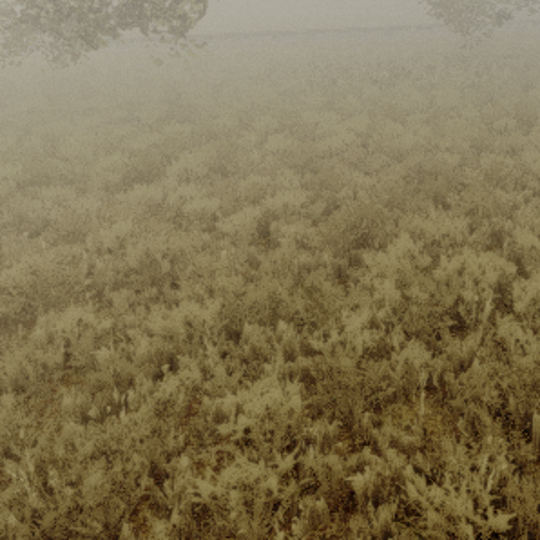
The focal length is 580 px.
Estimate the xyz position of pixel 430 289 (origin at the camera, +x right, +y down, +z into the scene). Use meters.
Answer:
(1.59, 0.17, 5.68)

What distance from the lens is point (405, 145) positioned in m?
10.9

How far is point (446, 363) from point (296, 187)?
16.5 ft

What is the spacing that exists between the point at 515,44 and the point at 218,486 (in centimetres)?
2861

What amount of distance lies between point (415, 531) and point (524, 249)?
150 inches

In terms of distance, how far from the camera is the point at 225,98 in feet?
53.0

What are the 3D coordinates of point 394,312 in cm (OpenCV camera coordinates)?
(132, 42, 617)

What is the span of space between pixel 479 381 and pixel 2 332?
4882 mm

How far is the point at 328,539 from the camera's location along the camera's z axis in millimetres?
4184

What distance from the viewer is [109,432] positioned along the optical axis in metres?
4.71

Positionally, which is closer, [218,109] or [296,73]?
[218,109]

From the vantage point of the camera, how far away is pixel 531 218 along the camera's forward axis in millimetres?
7475

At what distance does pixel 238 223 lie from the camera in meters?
7.70

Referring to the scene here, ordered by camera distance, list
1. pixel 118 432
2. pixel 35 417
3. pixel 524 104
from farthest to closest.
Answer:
pixel 524 104 > pixel 35 417 > pixel 118 432

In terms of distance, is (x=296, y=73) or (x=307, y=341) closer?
(x=307, y=341)

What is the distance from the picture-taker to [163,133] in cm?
1287

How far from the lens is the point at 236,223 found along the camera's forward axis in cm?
766

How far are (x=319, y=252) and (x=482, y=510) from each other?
405 cm

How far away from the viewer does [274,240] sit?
26.2 ft

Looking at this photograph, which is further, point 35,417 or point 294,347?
point 294,347

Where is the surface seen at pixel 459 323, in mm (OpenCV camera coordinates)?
(2015, 549, 6113)

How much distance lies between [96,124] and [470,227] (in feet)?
33.0

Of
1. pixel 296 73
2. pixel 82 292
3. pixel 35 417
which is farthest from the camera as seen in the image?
pixel 296 73
